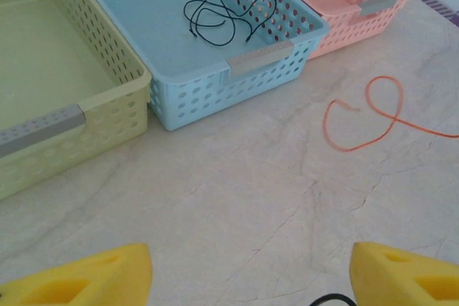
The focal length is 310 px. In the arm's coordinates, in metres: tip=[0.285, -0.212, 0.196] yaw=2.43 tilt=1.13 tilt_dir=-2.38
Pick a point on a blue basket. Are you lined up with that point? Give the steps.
Blue basket: at (205, 82)
Where the gripper would land if lowered straight down: below the image
Gap right in the image ≈ -0.019 m
Gap up in the image ≈ 0.192 m
Image right, in the arm's axes = (cos(yaw), sin(yaw)) = (cos(2.43), sin(2.43)) = (-0.757, 0.653)
Image up, in the arm's axes = (-sin(yaw), cos(yaw)) = (-0.653, -0.757)
Move = gap right × image right + gap up × image up = -0.019 × (-0.757, 0.653) + 0.192 × (-0.653, -0.757) = (-0.111, -0.158) m
Goal = tip + move = (0.285, -0.212) + (-0.111, -0.158) = (0.174, -0.370) m
Length of the move = √((-0.111)² + (-0.158)²) = 0.193 m
Lined up (within 0.02 m)? 0.193 ≥ 0.02, so no
